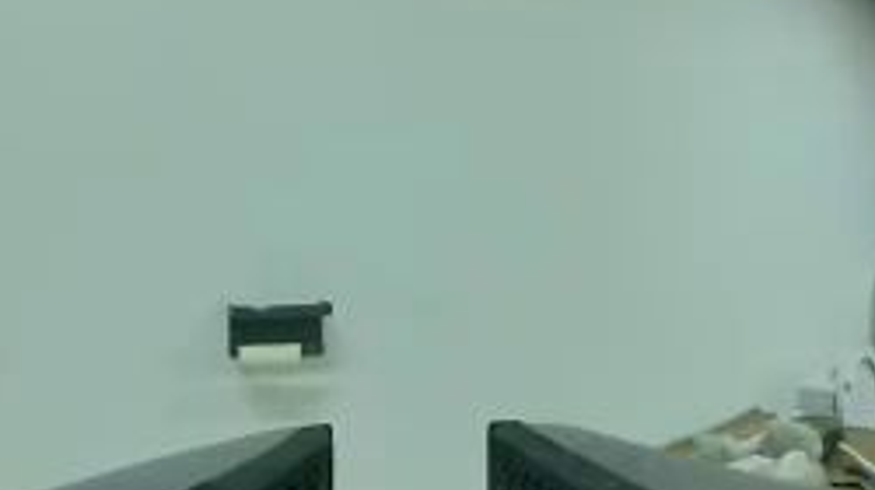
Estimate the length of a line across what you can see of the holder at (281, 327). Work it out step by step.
Real size ≈ 17.8 cm
Opposite edges: (228, 336), (322, 332)
Apparent size = √((322 - 228)² + (336 - 332)²) = 94 px
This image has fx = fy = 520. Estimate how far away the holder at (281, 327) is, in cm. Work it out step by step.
Depth = focal length · real size / apparent size = 520 · 17.8 / 94 = 98.5 cm
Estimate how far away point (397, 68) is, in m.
1.163
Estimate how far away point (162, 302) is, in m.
0.900
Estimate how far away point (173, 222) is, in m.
0.934
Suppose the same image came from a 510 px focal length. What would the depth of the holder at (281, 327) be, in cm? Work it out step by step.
Depth = focal length · real size / apparent size = 510 · 17.8 / 94 = 96.6 cm
